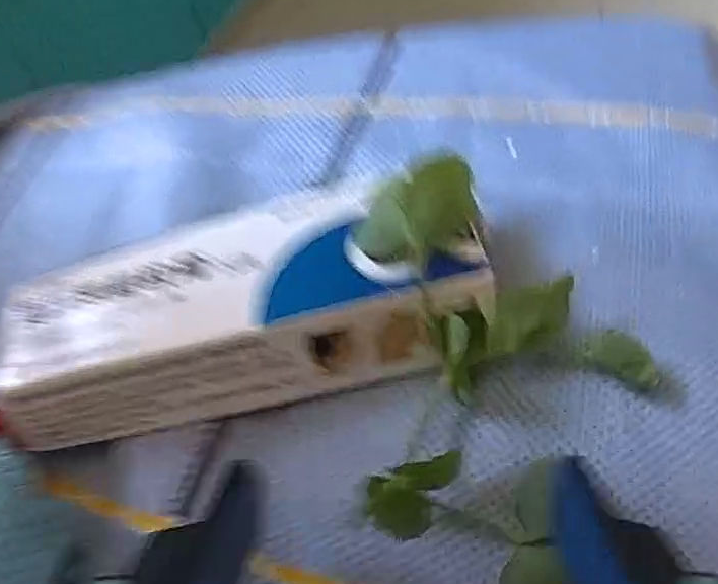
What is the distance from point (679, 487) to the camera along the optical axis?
116 millimetres

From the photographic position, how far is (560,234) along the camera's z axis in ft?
0.54

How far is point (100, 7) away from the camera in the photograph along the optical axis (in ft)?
2.52

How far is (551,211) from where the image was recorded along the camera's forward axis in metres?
0.17

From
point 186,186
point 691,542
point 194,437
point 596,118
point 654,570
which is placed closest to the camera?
point 654,570

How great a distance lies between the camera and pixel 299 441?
0.481 ft

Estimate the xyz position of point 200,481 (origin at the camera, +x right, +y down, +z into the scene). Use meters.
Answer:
(-0.039, 0.046, 0.144)

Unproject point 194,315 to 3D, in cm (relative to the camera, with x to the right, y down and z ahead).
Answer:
(-4.0, 0.6, 14.6)

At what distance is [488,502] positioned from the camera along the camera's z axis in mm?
127

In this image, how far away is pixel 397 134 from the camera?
0.20m

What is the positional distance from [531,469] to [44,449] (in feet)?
0.42

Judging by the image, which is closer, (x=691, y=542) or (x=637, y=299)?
(x=691, y=542)

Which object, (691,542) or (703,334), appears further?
(703,334)

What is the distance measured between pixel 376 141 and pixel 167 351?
103 mm

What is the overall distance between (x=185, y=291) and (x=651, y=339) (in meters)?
0.12

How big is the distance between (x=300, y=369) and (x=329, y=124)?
0.345 feet

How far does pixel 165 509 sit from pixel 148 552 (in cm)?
5.8

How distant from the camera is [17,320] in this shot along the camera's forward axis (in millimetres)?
156

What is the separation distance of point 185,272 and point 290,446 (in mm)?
51

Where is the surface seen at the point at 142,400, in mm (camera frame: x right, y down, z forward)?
(-55, 27, 149)

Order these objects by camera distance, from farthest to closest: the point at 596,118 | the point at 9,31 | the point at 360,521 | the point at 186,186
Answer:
the point at 9,31 → the point at 186,186 → the point at 596,118 → the point at 360,521

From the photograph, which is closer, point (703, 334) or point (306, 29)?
point (703, 334)

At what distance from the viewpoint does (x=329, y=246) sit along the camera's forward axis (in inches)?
5.98
